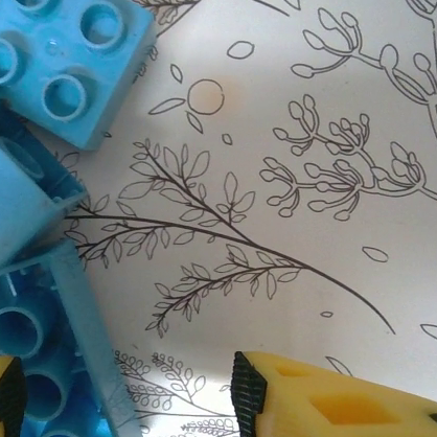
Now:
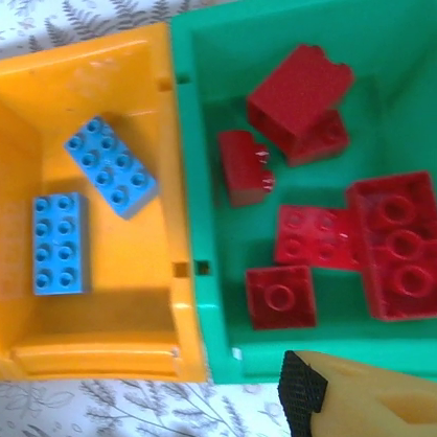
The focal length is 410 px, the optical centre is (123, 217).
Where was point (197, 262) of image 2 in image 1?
out of view
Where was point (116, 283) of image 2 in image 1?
out of view
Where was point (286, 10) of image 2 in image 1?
out of view
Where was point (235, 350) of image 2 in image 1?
out of view
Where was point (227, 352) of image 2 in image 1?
out of view
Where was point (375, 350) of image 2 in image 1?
out of view
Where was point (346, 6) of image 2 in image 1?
out of view
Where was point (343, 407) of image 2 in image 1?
on the gripper
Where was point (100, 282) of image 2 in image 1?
out of view
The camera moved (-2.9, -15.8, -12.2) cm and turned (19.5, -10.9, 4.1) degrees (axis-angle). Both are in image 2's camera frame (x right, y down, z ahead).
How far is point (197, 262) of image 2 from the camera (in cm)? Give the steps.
Same point in image 1: out of view, so can't triangulate
Depth ≈ 17.6 cm
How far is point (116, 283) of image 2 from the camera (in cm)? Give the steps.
Same point in image 1: out of view, so can't triangulate
Depth ≈ 26.3 cm
